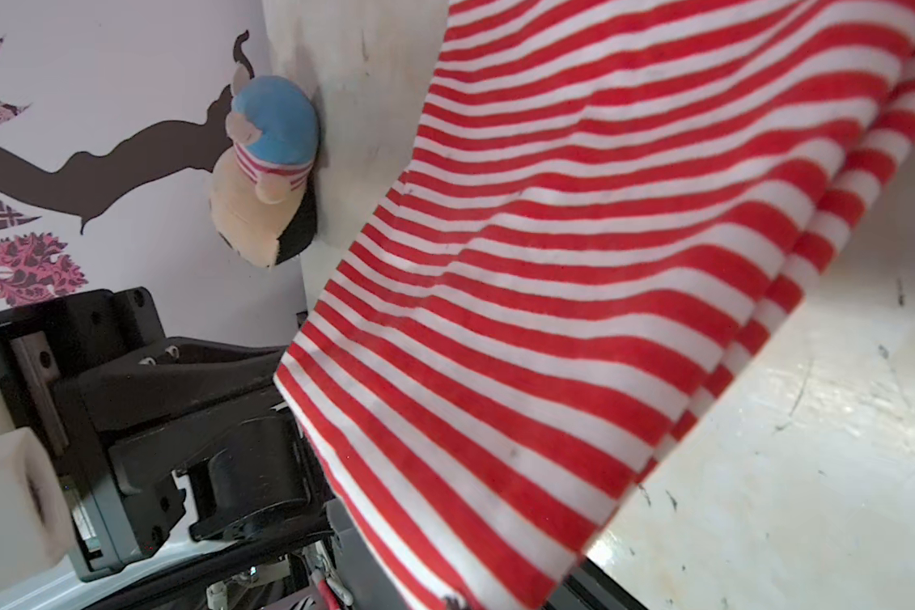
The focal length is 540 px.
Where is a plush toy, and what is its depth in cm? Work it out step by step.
Pixel: (263, 196)
Edges: (215, 165), (311, 167)
Size in the image = sqrt((311 - 215)^2 + (167 - 165)^2) = 96 px
True size ≈ 9.5 cm
Distance from the camera = focal length * true size / size in the image = 540 * 9.5 / 96 = 53.4 cm
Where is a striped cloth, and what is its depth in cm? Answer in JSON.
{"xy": [711, 35], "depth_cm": 14.0}
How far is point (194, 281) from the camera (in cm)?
69.0
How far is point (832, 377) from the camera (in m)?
0.15
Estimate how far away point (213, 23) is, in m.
0.64
